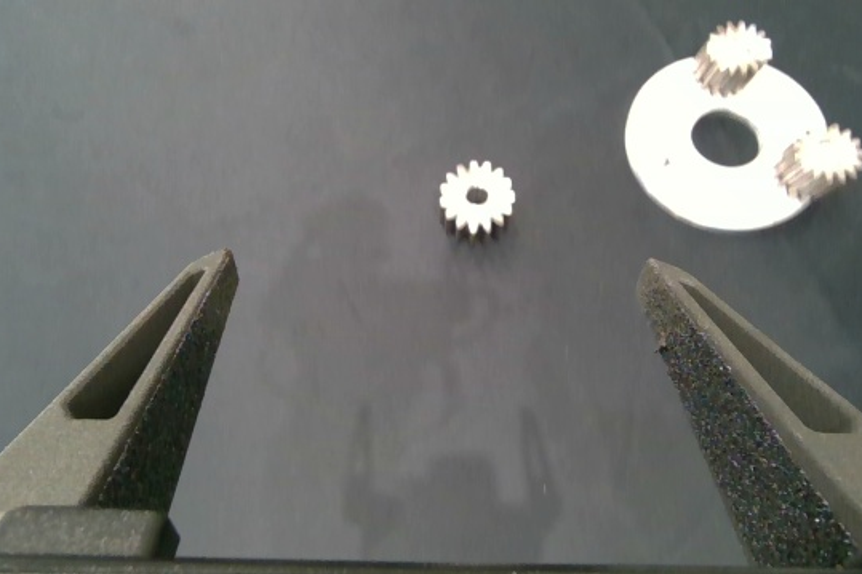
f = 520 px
**Question:** Seen from the reverse side of a transparent slide of this photo, which side of the smaller gear near (819, 165) is the small gear near (478, 197) on: left or right? Answer in JSON.
**Answer:** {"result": "right"}

**Question:** If the smaller gear near (819, 165) drifted to the left in the image and the small gear near (478, 197) didn't move, would the two get closer horizontally? Answer in JSON.
**Answer:** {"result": "yes"}

